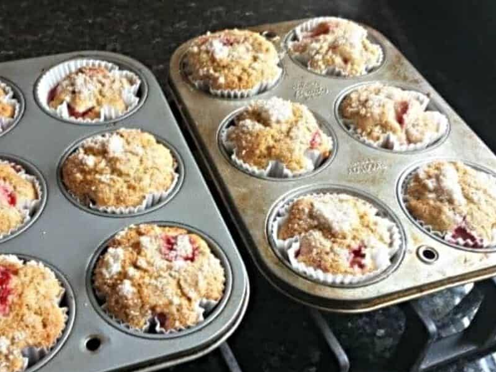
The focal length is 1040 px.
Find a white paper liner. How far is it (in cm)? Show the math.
Location: (318, 273)
Opposite edges: (271, 237), (389, 262)
Size in pixels = sqrt((389 - 271)^2 + (262 - 237)^2) = 121 px
True size ≈ 5.9 cm
Depth = focal length * true size / size in pixels = 1040 * 5.9 / 121 = 50.7 cm
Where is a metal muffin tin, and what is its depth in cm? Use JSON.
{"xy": [54, 247], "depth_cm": 50.3}
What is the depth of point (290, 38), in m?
0.64
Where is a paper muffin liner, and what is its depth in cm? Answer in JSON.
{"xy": [26, 352], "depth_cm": 46.5}
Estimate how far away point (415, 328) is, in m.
0.49
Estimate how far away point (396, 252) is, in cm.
50.9
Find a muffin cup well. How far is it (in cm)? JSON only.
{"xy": [28, 352], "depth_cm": 46.5}
